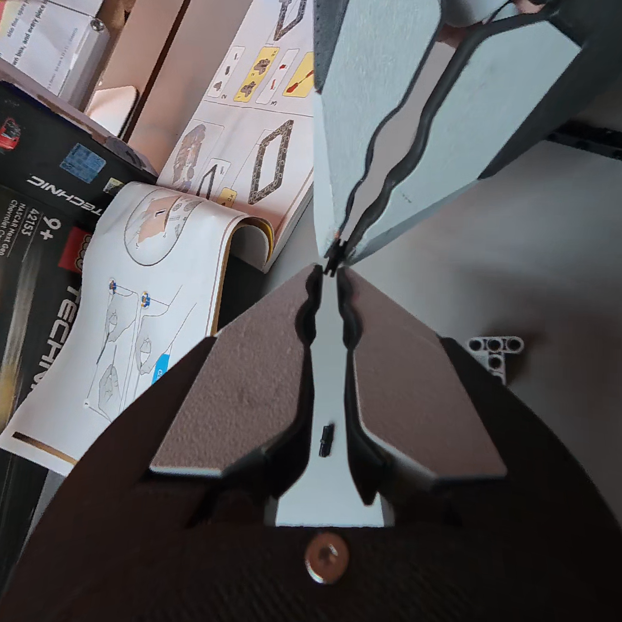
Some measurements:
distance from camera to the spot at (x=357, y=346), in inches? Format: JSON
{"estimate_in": 3.8}

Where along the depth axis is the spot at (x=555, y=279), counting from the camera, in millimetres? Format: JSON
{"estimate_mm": 160}

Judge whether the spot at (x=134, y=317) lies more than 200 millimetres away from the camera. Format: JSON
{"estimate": true}

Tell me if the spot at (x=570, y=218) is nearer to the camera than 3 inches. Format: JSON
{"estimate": false}

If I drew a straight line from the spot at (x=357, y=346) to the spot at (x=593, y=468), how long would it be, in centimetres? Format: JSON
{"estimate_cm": 11.8}

